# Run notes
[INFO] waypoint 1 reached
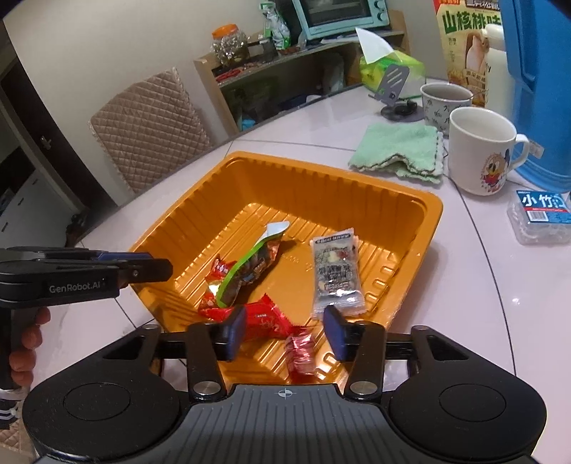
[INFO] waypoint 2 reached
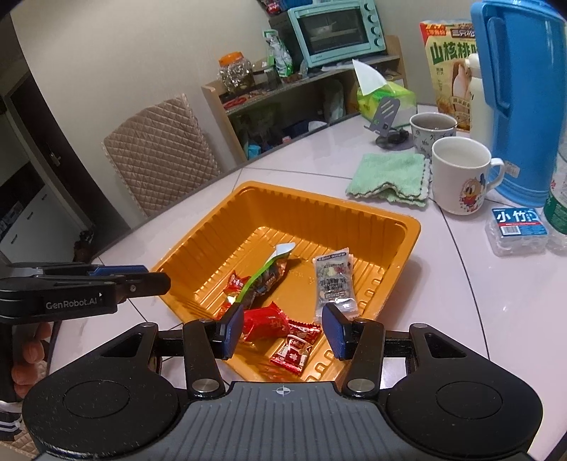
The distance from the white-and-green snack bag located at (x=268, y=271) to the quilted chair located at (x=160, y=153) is 98 centimeters.
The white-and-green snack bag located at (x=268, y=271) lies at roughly 31 centimeters from the camera.
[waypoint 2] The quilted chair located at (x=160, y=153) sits 102 centimeters from the camera.
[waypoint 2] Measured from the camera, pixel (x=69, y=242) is 221 centimeters away.
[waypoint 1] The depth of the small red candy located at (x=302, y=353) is 20 centimeters.
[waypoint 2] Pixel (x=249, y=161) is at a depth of 61 centimeters.
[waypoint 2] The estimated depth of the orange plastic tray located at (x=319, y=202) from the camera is 32 centimeters.
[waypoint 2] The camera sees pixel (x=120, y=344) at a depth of 7 centimeters.
